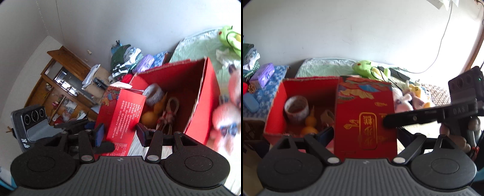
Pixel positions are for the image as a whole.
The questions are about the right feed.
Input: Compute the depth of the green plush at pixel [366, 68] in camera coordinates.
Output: 58.3 cm.
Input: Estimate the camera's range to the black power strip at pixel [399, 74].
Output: 76.4 cm.
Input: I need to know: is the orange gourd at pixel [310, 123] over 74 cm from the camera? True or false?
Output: False.
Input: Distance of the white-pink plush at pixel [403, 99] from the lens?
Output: 38.8 cm.
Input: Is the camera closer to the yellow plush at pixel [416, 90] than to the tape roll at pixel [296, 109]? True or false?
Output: False.
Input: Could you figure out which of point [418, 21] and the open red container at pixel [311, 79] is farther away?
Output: Point [418, 21].
